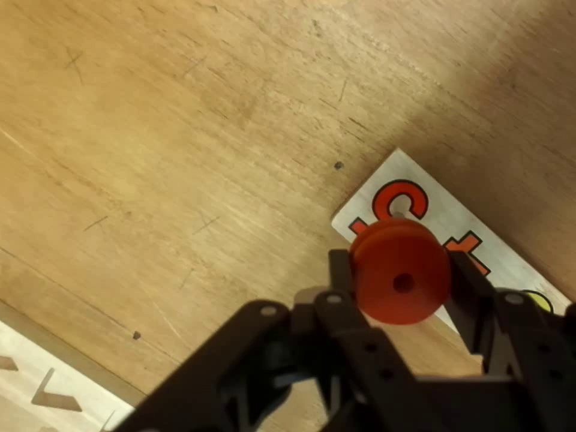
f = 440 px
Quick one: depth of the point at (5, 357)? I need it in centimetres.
About 30.4 cm from the camera.
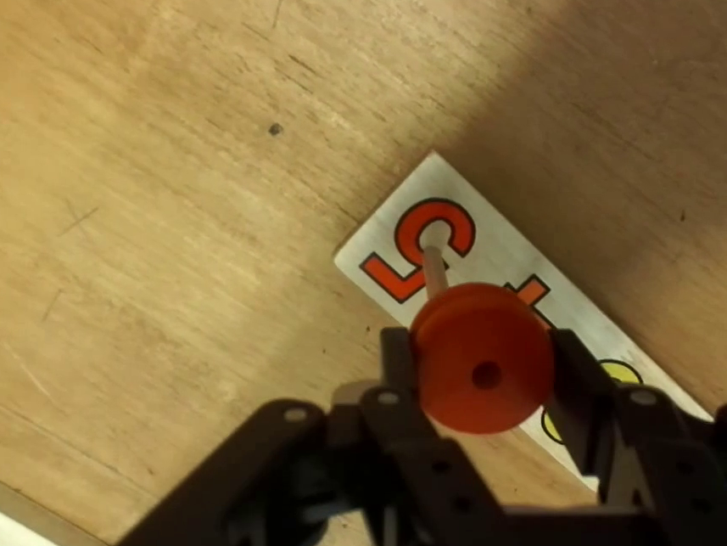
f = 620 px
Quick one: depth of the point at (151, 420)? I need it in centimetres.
About 26.1 cm from the camera.
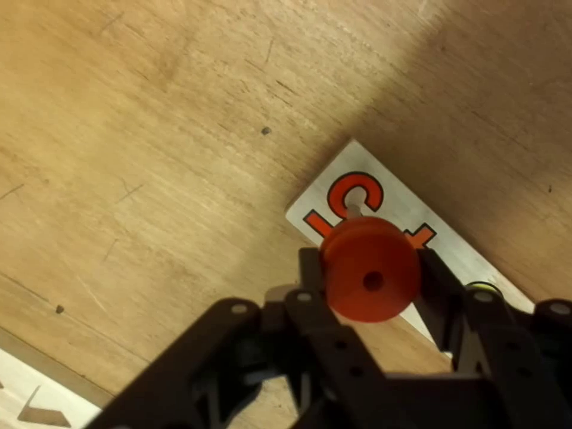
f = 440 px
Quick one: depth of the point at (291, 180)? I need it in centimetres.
About 23.1 cm from the camera.
